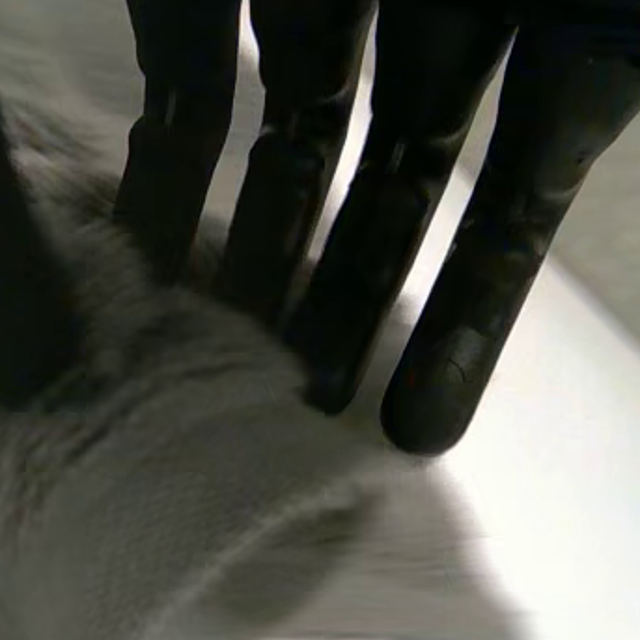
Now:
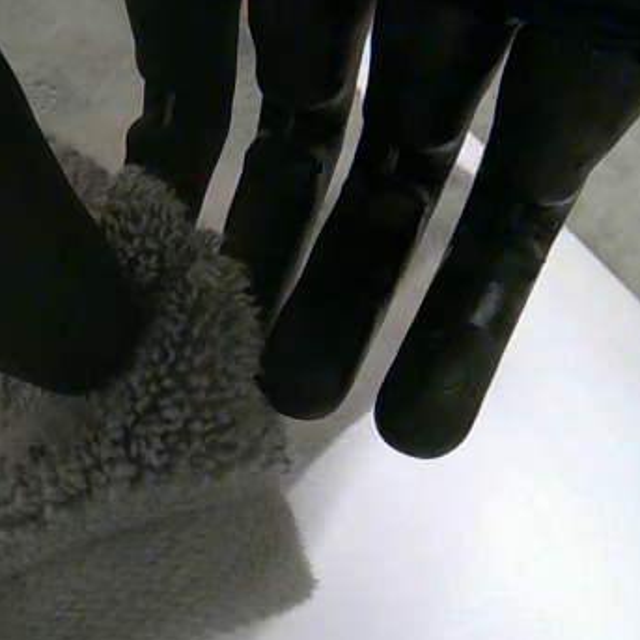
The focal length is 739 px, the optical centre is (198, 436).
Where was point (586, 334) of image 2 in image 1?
out of view
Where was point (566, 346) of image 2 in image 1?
out of view
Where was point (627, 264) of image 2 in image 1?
out of view
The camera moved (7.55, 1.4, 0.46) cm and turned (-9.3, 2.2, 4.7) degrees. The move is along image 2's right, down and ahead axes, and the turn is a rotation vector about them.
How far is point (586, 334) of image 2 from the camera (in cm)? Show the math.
Same point in image 1: out of view, so can't triangulate
Estimated depth ≈ 47.8 cm
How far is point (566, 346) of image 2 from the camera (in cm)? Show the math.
Same point in image 1: out of view, so can't triangulate
Estimated depth ≈ 45.5 cm
